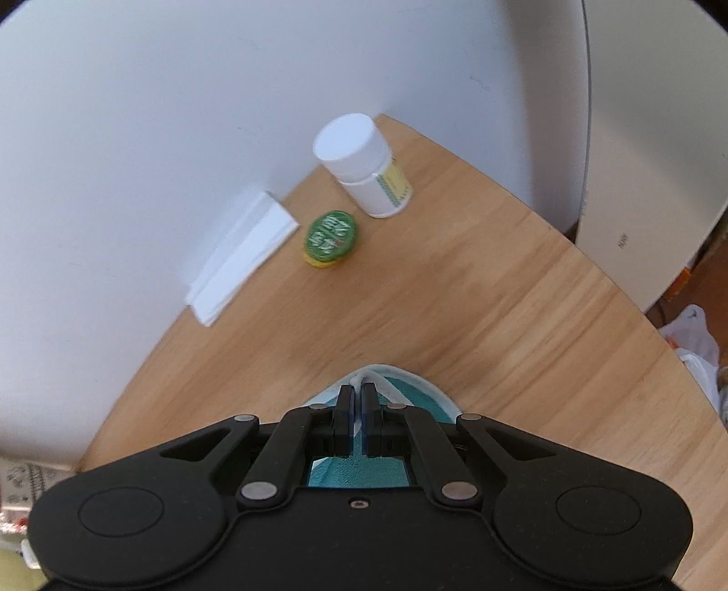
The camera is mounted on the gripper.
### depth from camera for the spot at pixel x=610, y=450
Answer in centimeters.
Approximately 11.6 cm.

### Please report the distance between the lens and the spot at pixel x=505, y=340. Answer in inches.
I'd say 6.3 in.

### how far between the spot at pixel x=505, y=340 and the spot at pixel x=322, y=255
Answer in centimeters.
13.0 cm or so.

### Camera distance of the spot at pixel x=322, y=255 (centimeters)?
Somewhere near 22.5 cm.

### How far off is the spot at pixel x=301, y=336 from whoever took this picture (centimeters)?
Maybe 22.1 cm.

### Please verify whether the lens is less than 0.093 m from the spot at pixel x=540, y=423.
No.

